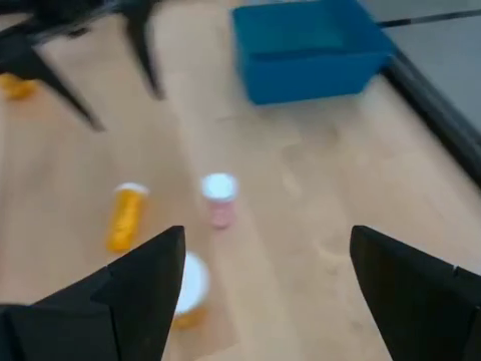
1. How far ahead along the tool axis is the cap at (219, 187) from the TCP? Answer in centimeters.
around 15.6 cm
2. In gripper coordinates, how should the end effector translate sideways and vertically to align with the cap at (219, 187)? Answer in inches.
left: 0.9 in, then down: 1.7 in
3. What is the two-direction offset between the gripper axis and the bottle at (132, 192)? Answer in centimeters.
left: 10.9 cm, then down: 6.1 cm
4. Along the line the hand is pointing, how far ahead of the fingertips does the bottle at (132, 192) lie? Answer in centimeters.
around 19.0 cm
